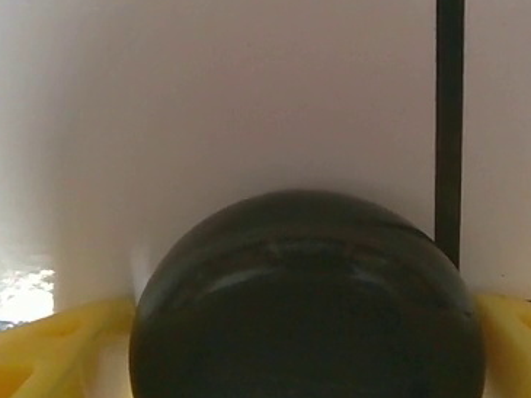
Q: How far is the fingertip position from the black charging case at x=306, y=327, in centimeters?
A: 1.6 centimeters
